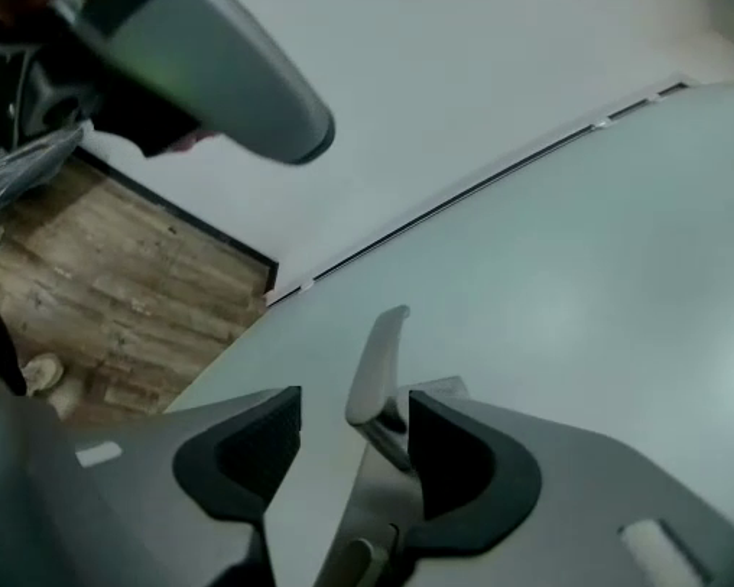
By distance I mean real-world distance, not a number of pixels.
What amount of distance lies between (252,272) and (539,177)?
50.89 inches

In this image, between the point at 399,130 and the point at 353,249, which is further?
the point at 353,249

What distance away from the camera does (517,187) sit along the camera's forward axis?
543 millimetres

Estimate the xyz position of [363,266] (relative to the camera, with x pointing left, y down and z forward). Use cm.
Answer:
(1.3, -9.8, 79.6)

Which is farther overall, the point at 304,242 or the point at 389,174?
the point at 304,242

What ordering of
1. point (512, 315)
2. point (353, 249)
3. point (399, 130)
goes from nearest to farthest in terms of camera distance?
point (512, 315)
point (399, 130)
point (353, 249)

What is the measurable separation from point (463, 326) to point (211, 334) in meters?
0.95

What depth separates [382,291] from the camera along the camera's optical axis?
2.307 feet

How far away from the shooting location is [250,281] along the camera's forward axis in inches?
41.68

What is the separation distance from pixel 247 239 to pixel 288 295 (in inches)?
14.75

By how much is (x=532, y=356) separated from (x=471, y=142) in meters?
0.64

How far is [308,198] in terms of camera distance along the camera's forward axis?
0.83 m

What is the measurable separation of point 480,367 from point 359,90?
79.6 centimetres

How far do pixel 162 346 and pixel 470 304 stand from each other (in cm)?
103.7

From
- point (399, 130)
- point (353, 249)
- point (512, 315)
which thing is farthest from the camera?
point (353, 249)

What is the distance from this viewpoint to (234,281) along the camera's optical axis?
978mm

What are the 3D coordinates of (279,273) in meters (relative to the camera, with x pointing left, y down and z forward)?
(0.473, -0.105, 1.123)

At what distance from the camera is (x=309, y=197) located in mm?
820

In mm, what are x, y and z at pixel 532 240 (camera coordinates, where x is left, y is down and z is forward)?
(-421, -131, 474)

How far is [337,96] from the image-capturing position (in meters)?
0.50

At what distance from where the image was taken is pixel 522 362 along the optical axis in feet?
1.30

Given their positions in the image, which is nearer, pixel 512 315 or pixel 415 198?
pixel 512 315

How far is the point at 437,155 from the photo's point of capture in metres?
0.64
